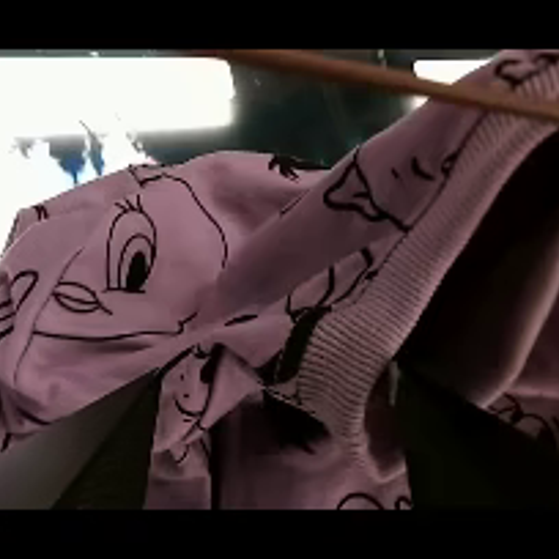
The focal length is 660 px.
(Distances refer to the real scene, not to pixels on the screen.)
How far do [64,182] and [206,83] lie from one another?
3.88 inches

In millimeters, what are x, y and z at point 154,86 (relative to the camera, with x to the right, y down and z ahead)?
(-67, -105, 356)

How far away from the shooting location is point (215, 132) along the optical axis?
0.37m

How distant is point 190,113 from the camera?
365 mm

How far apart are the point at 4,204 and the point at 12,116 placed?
1.78 inches

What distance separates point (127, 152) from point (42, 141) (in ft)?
0.14

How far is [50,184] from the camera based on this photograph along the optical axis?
0.33m

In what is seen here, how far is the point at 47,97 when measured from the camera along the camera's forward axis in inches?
13.09

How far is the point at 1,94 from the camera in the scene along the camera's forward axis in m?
0.32

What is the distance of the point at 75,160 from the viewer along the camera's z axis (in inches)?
13.25

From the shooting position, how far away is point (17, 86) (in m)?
0.33

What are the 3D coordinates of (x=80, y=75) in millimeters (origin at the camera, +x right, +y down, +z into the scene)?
(-103, -106, 338)

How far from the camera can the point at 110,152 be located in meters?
0.34

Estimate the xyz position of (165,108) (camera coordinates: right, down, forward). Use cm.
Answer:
(-6.2, -9.4, 35.9)

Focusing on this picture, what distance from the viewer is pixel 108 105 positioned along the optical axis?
0.34 m
